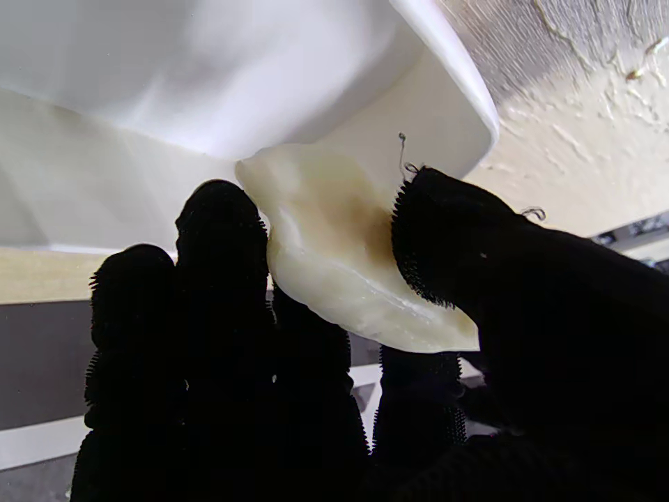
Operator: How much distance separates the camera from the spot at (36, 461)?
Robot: 28.1 cm.
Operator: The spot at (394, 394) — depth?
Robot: 11.7 cm.
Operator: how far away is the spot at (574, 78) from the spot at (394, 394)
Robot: 18.8 cm.
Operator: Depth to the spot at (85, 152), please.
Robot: 13.8 cm.
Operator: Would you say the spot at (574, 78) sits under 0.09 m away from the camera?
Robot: No.
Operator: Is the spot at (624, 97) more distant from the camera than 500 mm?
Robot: No.
